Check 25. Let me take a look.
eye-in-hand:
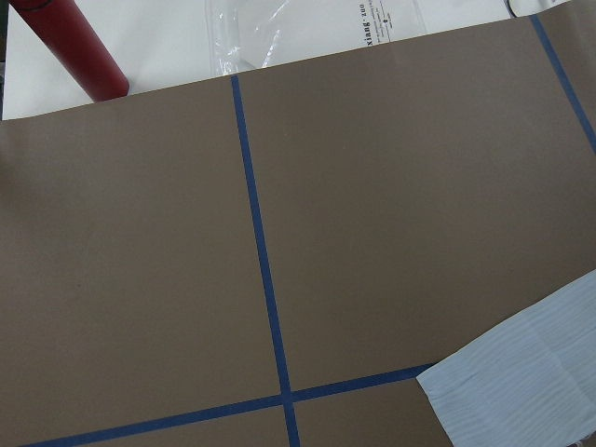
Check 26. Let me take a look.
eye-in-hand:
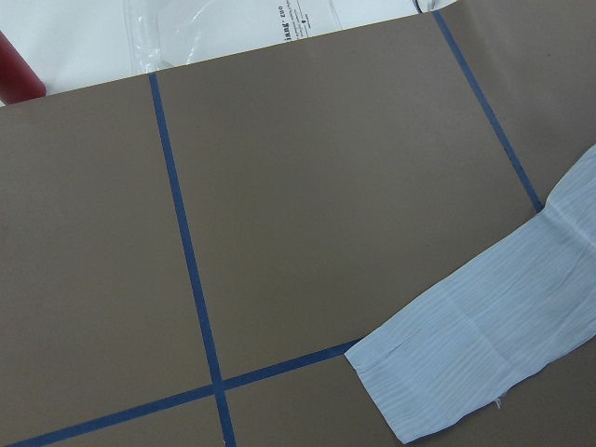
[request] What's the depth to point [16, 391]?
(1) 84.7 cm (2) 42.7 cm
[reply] 2
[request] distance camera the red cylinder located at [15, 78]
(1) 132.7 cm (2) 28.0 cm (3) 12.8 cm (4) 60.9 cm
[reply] 4
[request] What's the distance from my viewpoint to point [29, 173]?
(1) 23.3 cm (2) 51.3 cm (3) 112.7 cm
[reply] 2
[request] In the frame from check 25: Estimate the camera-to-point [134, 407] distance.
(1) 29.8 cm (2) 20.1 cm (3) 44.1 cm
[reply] 3
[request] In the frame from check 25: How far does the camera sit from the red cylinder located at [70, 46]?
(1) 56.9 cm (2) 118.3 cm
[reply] 1
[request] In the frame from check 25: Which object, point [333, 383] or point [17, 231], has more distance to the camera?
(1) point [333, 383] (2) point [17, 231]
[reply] 2
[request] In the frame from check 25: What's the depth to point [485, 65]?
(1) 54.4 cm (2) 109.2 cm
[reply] 1
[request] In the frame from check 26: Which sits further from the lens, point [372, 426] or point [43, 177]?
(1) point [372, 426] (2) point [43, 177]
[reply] 2
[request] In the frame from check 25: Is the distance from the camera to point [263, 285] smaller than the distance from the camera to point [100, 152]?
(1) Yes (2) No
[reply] 1
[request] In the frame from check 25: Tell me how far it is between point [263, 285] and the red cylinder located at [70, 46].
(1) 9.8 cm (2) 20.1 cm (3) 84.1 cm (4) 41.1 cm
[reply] 4
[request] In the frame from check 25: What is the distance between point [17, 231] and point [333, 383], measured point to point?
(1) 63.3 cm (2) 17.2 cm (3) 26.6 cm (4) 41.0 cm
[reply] 4
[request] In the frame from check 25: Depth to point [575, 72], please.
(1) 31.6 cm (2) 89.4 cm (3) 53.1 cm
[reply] 3
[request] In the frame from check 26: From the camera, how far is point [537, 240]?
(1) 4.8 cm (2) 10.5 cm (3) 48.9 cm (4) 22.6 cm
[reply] 3
